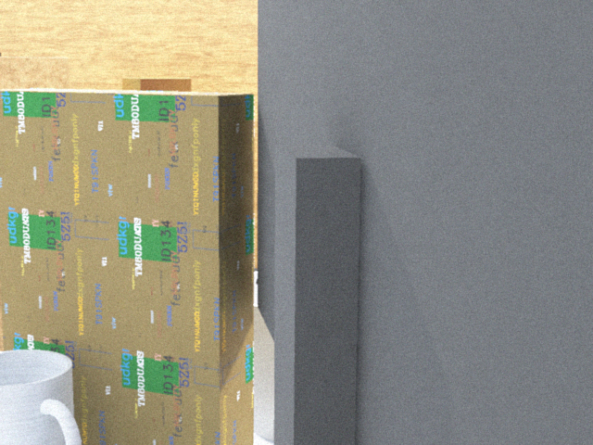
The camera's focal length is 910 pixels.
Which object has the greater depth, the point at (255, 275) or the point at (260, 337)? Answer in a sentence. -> The more distant is the point at (255, 275).
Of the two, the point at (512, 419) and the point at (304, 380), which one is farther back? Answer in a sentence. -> It's the point at (304, 380).
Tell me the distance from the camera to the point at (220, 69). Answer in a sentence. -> It's 421.4 cm away.
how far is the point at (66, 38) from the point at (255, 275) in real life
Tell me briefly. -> approx 384.9 cm
